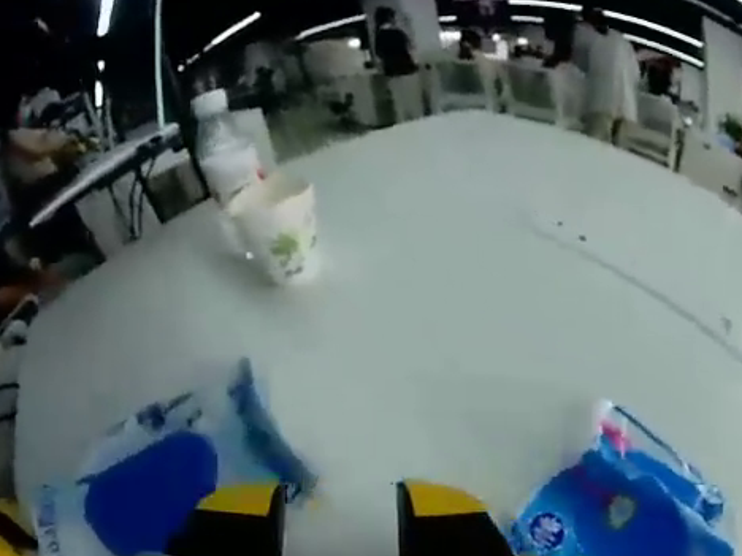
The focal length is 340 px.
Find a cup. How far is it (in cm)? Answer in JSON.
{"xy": [273, 216], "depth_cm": 23.6}
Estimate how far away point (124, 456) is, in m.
0.185
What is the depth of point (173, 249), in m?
0.408
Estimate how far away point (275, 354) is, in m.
0.238
